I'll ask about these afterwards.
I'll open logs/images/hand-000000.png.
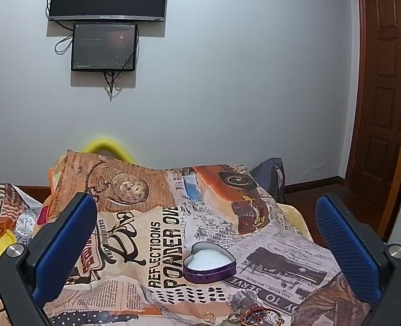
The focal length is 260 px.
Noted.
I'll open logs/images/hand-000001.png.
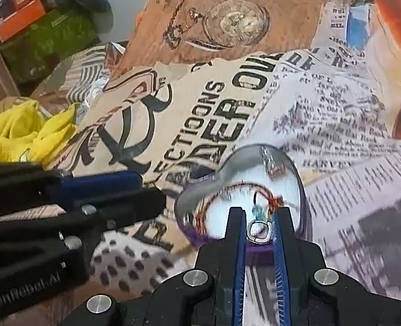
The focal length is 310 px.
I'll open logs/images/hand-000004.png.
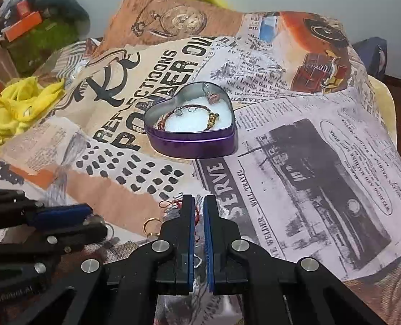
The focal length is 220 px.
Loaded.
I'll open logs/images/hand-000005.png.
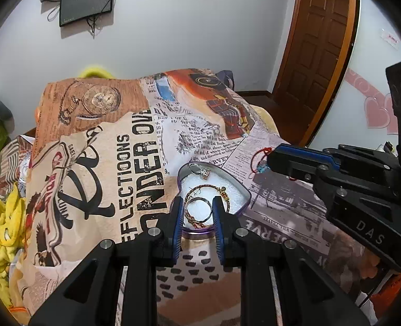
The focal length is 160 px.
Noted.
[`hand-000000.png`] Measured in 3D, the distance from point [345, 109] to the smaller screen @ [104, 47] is 6.9 feet.
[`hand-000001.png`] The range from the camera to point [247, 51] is 1.6 feet.
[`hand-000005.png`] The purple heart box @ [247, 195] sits 0.6 feet from the camera.
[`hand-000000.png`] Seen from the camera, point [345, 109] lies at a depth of 7.0 feet.
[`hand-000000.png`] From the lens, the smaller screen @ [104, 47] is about 4.4 feet away.
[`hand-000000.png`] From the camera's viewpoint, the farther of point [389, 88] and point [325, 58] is point [325, 58].
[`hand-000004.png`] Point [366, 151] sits 0.7 feet from the camera.
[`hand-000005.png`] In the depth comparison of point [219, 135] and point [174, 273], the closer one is point [174, 273].
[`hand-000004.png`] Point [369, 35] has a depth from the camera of 3.3 feet.
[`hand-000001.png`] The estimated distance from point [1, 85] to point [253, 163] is 6.2 feet.
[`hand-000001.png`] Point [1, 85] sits 5.2 feet from the camera.
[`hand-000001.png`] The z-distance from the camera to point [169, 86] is 1.3 feet.
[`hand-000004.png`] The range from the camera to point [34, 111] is 1.5 feet.
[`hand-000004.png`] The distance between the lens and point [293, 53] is 1.5 feet.
